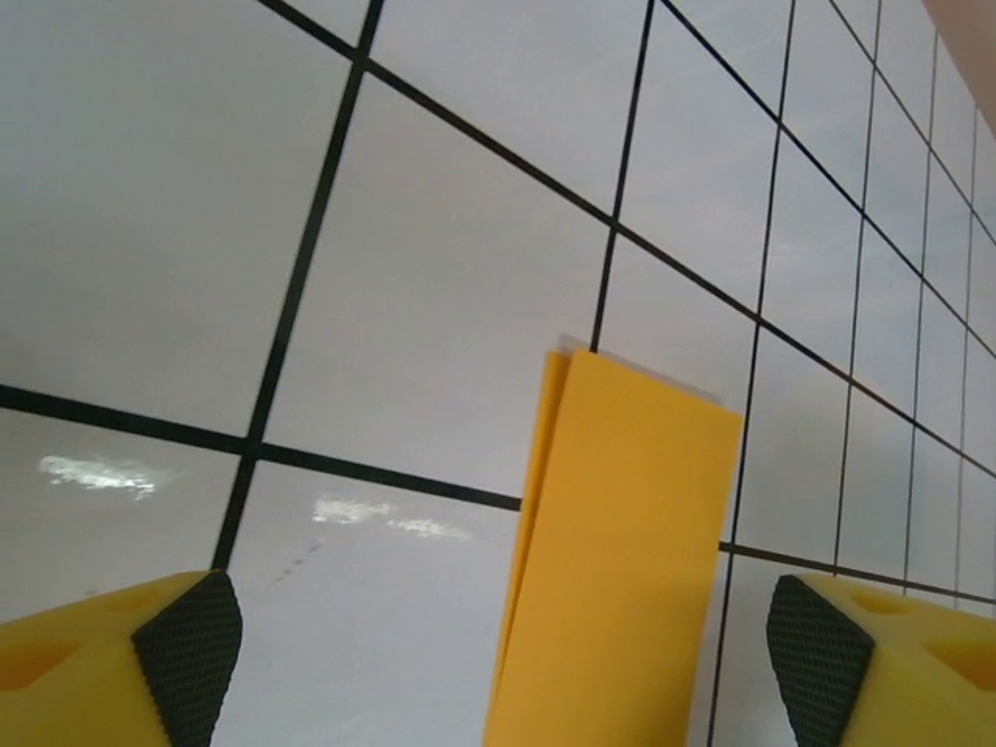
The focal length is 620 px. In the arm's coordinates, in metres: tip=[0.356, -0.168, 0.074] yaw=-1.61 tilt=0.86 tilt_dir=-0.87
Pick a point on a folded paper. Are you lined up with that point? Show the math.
Folded paper: at (624, 543)
Where the gripper would land if lowered straight down: (321, 540)
Offset right in the picture ≈ 0.110 m
Offset up in the picture ≈ -0.014 m
Picture right, in the arm's axes = (cos(yaw), sin(yaw)) = (cos(-1.61), sin(-1.61)) = (-0.039, -0.999)
Picture up, in the arm's axes = (-sin(yaw), cos(yaw)) = (0.999, -0.039)
Move = offset right × picture right + offset up × picture up = 0.110 × (-0.039, -0.999) + (-0.014) × (0.999, -0.039) = (-0.018, -0.109) m
Target = tip + move = (0.356, -0.168) + (-0.018, -0.109) = (0.338, -0.277) m
Length of the move = √((-0.018)² + (-0.109)²) = 0.110 m
Lined up (within 0.02 m)? 0.110 ≥ 0.02, so no
